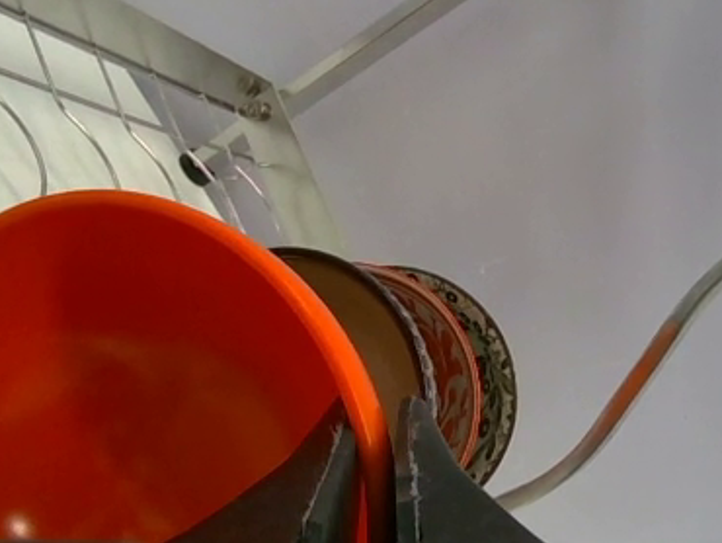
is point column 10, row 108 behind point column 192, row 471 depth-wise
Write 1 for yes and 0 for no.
1
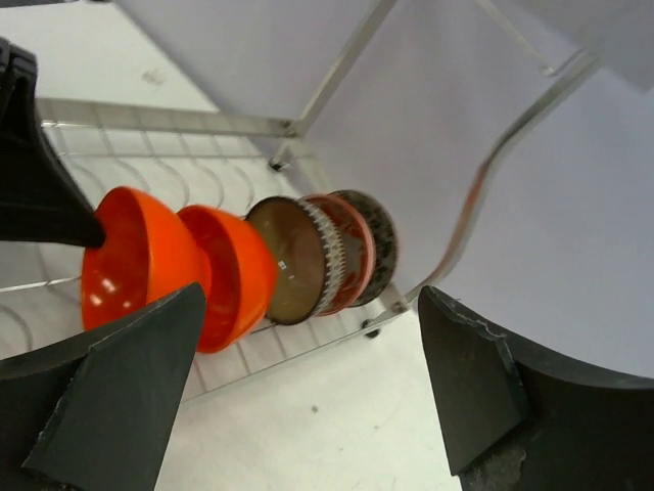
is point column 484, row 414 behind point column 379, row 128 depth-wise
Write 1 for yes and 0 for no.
0
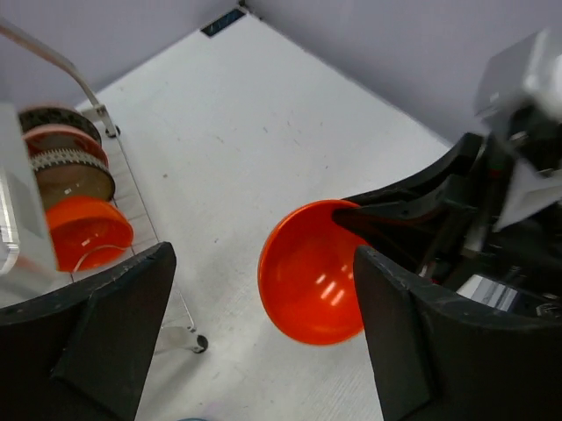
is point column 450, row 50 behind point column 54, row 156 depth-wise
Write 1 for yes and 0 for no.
1
